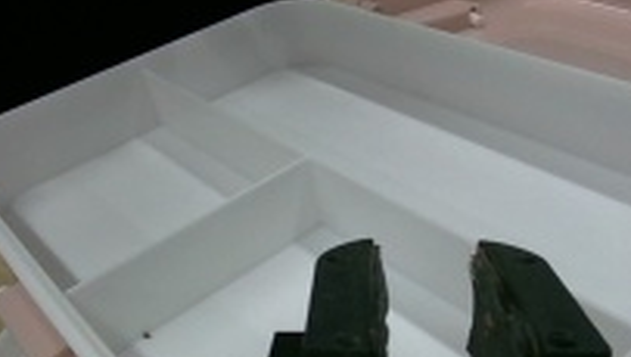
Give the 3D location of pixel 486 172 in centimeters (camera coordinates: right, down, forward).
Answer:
(5.4, -0.2, 20.9)

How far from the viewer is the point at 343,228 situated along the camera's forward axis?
0.192m

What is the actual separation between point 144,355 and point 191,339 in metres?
0.012

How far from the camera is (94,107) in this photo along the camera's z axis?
257 mm

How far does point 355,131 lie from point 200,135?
55 mm

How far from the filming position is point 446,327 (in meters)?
0.158

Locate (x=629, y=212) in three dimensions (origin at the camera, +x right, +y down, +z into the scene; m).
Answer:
(0.087, 0.009, 0.181)

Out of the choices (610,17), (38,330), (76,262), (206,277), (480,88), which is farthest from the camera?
(610,17)

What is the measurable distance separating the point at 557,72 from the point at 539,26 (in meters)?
0.163

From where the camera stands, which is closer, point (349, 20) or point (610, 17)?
point (349, 20)

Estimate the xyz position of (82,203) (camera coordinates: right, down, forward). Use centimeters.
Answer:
(-7.8, 0.9, 23.5)

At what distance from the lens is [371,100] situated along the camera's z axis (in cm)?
26.2

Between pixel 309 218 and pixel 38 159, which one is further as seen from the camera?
pixel 38 159

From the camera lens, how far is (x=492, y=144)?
0.222 metres

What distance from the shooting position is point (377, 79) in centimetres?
27.0

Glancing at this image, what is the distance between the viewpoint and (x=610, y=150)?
7.69 inches

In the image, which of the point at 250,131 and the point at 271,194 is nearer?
the point at 271,194

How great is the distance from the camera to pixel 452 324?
0.159 meters

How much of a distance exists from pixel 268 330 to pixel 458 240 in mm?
52

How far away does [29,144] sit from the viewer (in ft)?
0.807

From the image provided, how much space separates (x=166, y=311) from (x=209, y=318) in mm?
11

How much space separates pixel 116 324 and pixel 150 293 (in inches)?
0.43

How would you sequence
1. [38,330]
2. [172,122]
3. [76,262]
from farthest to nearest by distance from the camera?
[172,122], [76,262], [38,330]
